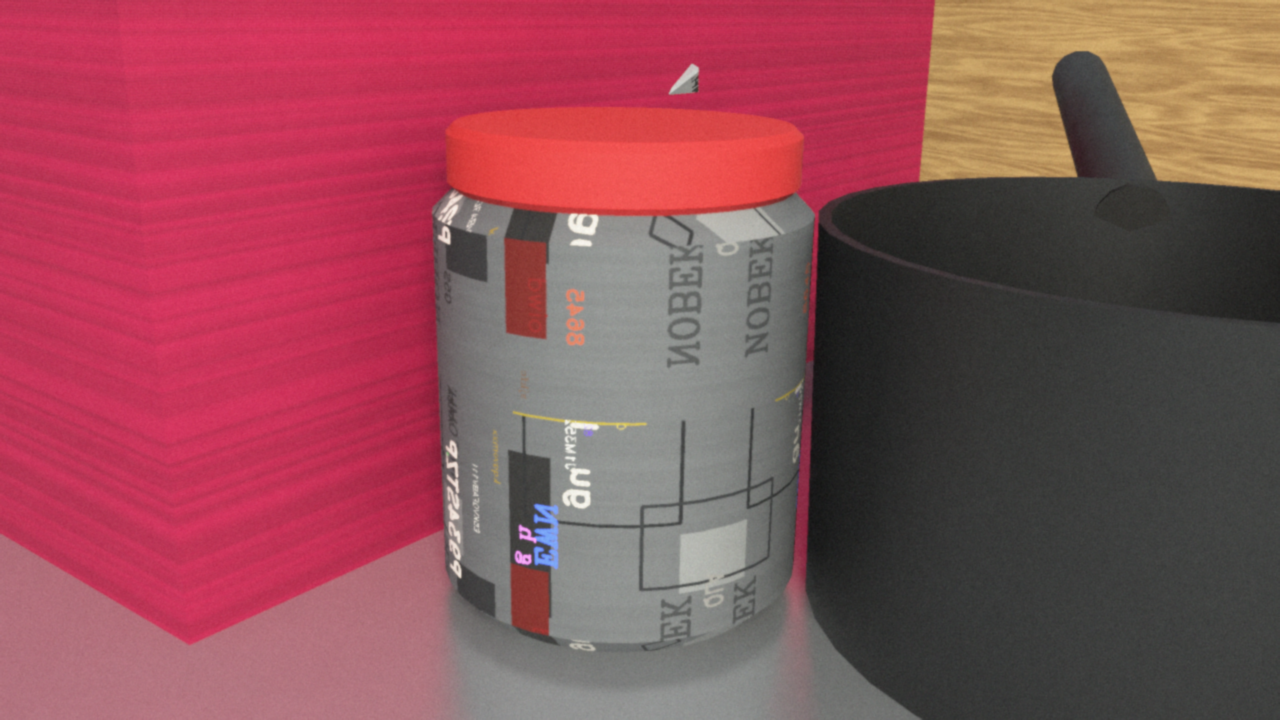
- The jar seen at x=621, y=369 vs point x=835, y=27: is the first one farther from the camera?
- nope
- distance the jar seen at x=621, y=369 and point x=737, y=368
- 2.6 cm
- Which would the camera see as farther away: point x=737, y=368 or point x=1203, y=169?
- point x=1203, y=169
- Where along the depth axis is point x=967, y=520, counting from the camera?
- 22.4 cm
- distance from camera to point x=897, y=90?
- 50.0 cm
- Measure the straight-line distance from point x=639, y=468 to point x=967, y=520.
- 6.8 cm
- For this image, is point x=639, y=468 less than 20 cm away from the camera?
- nope
